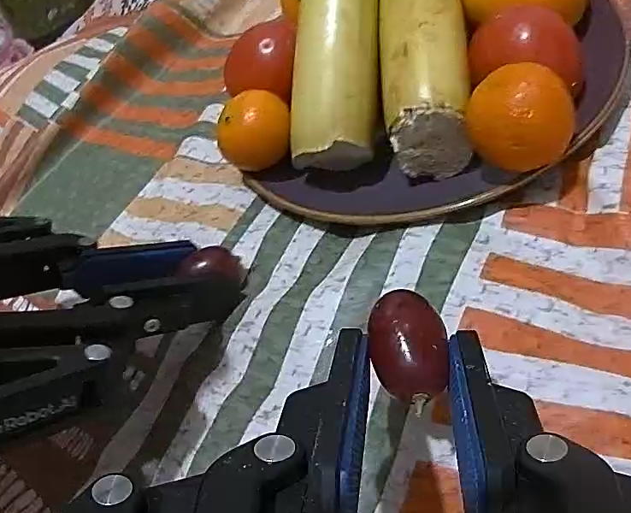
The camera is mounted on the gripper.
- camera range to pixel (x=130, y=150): 30.2 cm.
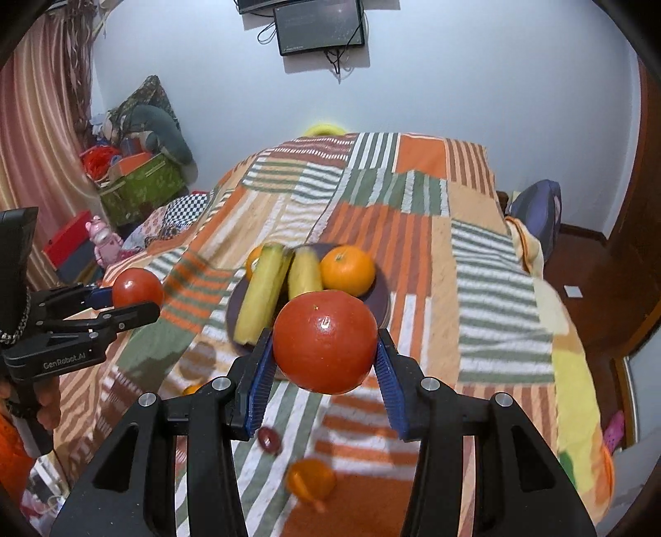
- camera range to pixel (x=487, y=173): 47.4 cm.
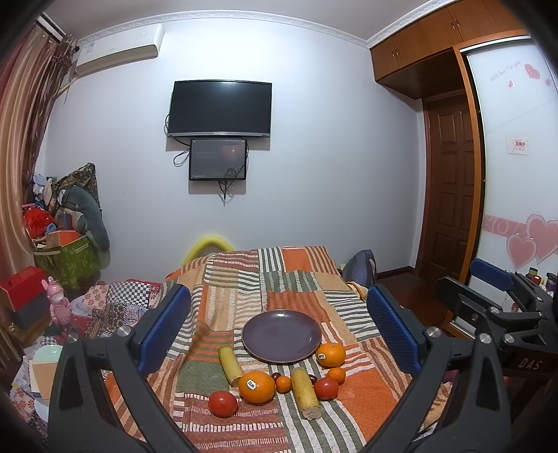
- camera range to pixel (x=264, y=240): 164.0 cm.
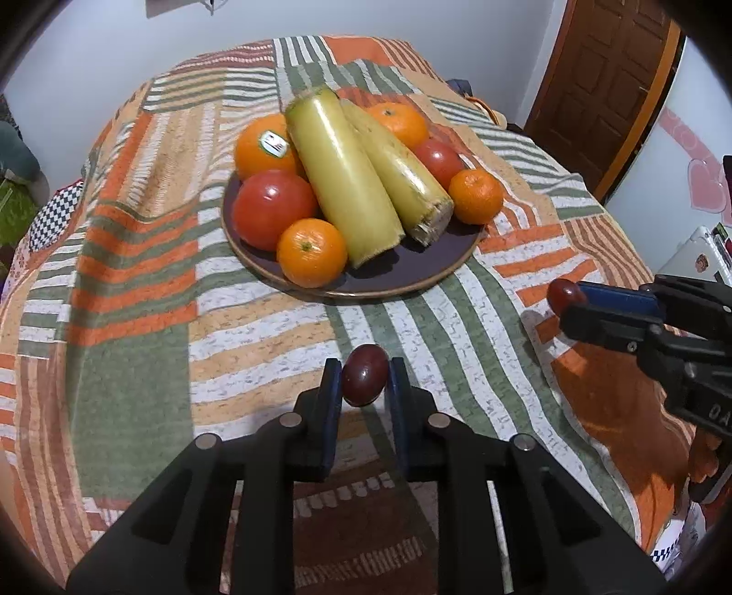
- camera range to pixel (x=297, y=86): 29.9 cm.
